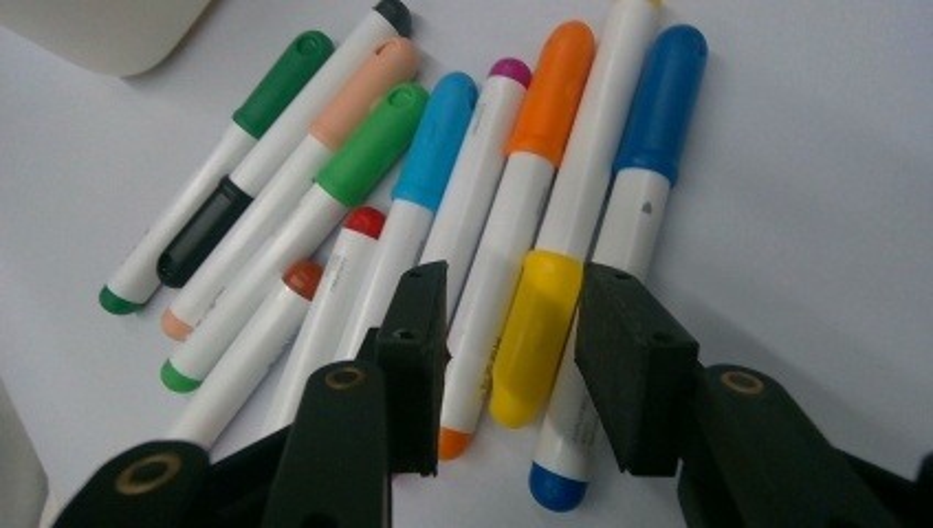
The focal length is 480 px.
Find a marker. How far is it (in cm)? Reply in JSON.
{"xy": [553, 100], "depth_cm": 14.1}
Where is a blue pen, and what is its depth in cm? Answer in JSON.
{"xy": [419, 188], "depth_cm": 14.9}
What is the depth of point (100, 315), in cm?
20.2
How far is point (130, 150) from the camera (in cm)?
21.9
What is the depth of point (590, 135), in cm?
13.6
